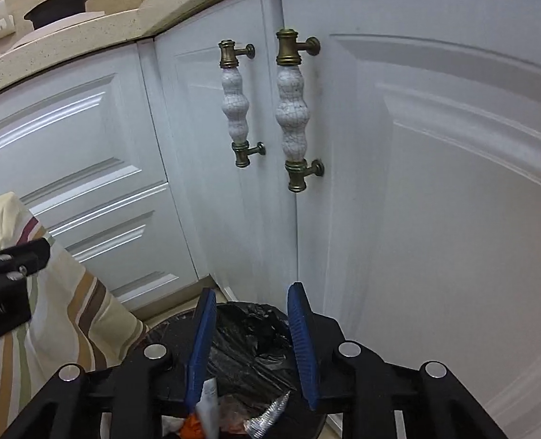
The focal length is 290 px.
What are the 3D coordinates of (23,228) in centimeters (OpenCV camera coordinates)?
(-32.0, 1.0, 27.7)

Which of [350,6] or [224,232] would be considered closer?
[350,6]

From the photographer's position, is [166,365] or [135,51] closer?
[166,365]

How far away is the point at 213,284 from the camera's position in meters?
0.834

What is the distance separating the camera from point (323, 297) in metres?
0.295

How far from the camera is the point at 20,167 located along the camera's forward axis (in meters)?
0.398

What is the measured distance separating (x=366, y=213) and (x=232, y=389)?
31.9 centimetres

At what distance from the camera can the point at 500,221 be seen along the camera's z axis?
0.361 feet

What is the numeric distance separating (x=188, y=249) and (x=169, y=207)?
13.7cm

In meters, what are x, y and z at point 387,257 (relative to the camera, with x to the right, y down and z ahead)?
(0.084, 0.027, 0.195)

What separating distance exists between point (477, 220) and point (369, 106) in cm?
9.0

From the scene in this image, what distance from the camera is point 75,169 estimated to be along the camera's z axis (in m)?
0.478

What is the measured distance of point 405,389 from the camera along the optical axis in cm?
6.1

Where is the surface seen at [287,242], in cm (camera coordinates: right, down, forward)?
(1.8, 2.5, 31.6)

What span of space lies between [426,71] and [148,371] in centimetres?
16.7

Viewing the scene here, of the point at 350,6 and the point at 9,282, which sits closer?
the point at 9,282

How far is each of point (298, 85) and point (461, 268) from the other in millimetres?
149

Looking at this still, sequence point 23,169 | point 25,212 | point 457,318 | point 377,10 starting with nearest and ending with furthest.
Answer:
1. point 377,10
2. point 457,318
3. point 25,212
4. point 23,169

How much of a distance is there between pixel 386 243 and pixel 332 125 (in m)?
0.089

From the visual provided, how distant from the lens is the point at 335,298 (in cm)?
27.6

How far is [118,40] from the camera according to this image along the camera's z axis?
398 mm

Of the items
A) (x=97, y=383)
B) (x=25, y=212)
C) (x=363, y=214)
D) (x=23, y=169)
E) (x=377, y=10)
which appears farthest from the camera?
(x=23, y=169)

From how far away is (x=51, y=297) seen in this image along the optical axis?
0.900 feet
